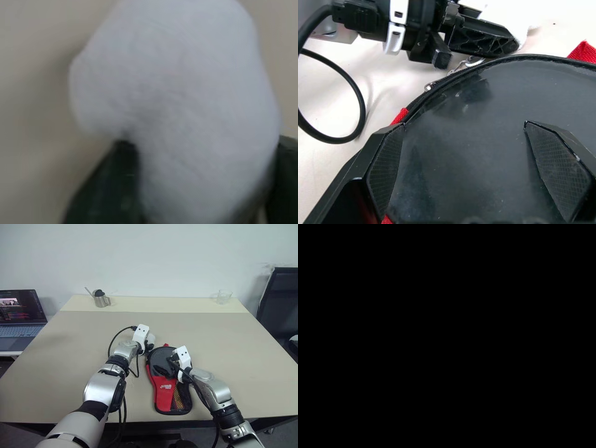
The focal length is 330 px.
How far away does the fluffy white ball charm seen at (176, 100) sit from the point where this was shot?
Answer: about 0.073 m
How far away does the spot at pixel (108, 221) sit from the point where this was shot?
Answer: about 0.062 m
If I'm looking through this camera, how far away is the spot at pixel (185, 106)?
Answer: about 0.072 m
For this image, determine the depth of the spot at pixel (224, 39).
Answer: about 0.074 m
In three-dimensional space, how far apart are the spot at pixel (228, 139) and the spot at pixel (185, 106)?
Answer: about 0.012 m
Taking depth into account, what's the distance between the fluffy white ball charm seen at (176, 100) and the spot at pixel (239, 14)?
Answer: about 0.029 m
